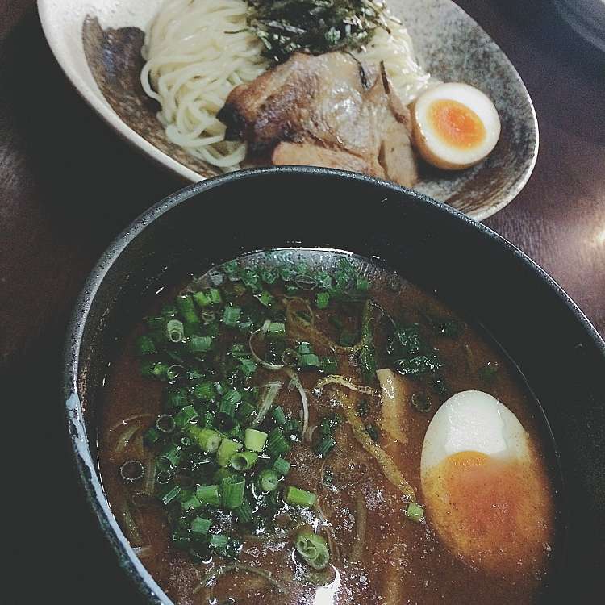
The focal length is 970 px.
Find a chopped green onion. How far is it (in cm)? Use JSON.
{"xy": [312, 549], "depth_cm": 27.5}
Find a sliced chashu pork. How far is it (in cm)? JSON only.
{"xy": [323, 117], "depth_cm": 42.6}
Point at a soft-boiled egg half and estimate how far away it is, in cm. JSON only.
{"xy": [485, 486], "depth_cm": 30.2}
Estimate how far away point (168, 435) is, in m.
0.284
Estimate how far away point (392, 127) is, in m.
0.451
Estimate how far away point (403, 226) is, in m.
0.326
